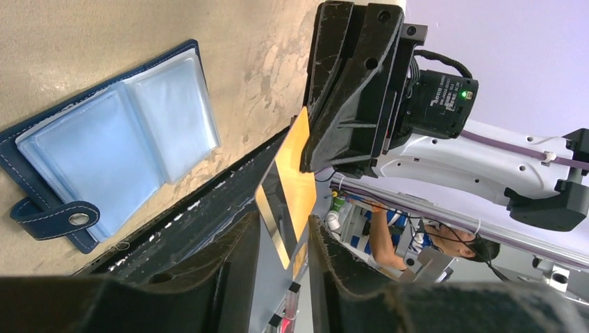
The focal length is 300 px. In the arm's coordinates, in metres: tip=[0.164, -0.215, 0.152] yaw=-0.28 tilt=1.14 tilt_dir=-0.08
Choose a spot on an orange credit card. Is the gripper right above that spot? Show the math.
Orange credit card: at (292, 180)
Where the gripper would land: (273, 214)
Gap right in the image ≈ 0.020 m
Gap up in the image ≈ 0.008 m
Image right, in the arm's axes = (cos(yaw), sin(yaw)) = (cos(-0.28), sin(-0.28)) = (0.961, -0.276)
Image up, in the arm's axes = (-sin(yaw), cos(yaw)) = (0.276, 0.961)
Move = gap right × image right + gap up × image up = 0.020 × (0.961, -0.276) + 0.008 × (0.276, 0.961) = (0.021, 0.002) m
New position = tip + move = (0.164, -0.215) + (0.021, 0.002) = (0.185, -0.213) m
Length of the move = √(0.021² + 0.002²) = 0.021 m
Lined up (within 0.02 m)? 0.021 ≥ 0.02, so no
